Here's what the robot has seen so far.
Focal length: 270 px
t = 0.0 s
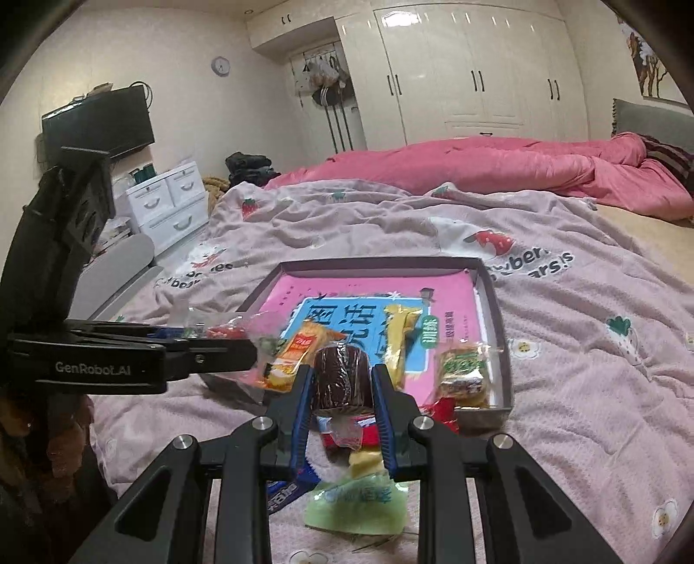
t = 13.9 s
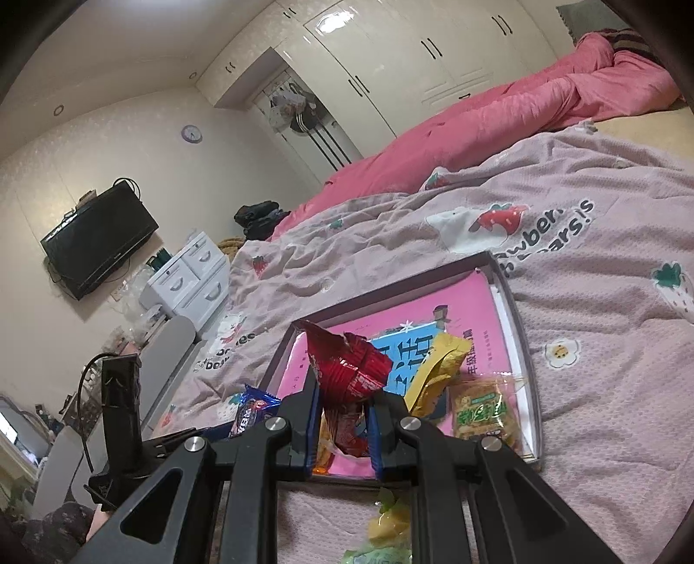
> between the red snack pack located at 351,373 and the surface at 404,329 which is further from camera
surface at 404,329
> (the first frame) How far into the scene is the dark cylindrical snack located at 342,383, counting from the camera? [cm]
10.4
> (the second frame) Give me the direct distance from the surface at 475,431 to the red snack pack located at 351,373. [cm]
10.2
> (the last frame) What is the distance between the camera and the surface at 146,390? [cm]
96.8
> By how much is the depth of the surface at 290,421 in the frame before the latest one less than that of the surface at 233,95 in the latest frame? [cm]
211.0
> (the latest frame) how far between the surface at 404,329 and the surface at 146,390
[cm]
127.2
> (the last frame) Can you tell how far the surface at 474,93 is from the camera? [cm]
159.4
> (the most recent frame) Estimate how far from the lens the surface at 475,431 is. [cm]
13.8
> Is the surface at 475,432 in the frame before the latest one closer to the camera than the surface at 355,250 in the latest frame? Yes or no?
yes
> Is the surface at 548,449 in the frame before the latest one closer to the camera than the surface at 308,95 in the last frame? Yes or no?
yes
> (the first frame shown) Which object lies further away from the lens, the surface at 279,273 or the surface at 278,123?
surface at 278,123
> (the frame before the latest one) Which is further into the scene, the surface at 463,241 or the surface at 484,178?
surface at 484,178
